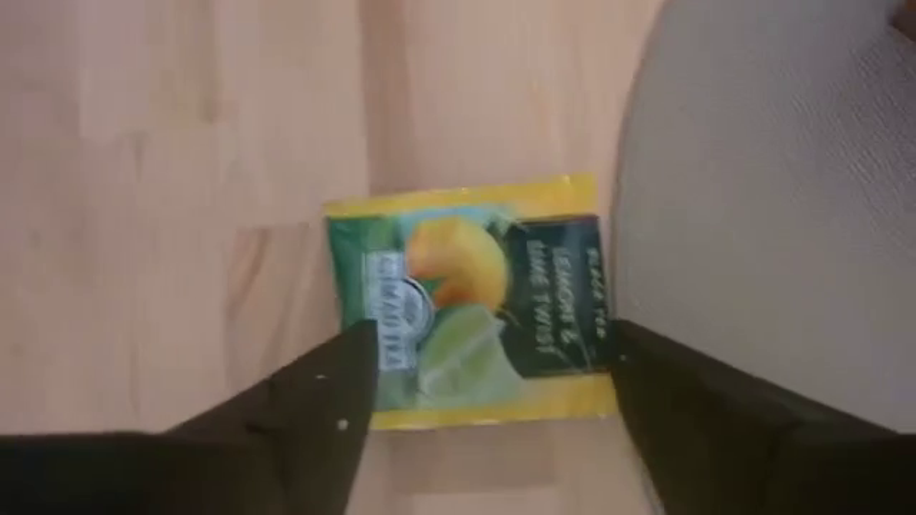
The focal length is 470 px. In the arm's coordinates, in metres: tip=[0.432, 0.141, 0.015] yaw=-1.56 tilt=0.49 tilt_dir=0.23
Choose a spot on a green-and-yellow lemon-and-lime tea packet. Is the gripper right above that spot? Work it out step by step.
Green-and-yellow lemon-and-lime tea packet: at (468, 263)
Going straight down, the gripper lands at: (499, 339)
Error right in the image ≈ -0.007 m
Error up in the image ≈ 0.018 m
Image right, in the arm's axes = (cos(yaw), sin(yaw)) = (cos(-1.56), sin(-1.56)) = (0.011, -1.000)
Image up, in the arm's axes = (-sin(yaw), cos(yaw)) = (1.000, 0.011)
Move = error right * image right + error up * image up = -0.007 * (0.011, -1.000) + 0.018 * (1.000, 0.011) = (0.018, 0.007) m
New position = tip + move = (0.432, 0.141) + (0.018, 0.007) = (0.450, 0.148) m
Distance to move = sqrt(0.018^2 + 0.007^2) = 0.019 m
Lined up (within 0.02 m)? 0.019 < 0.02, so yes
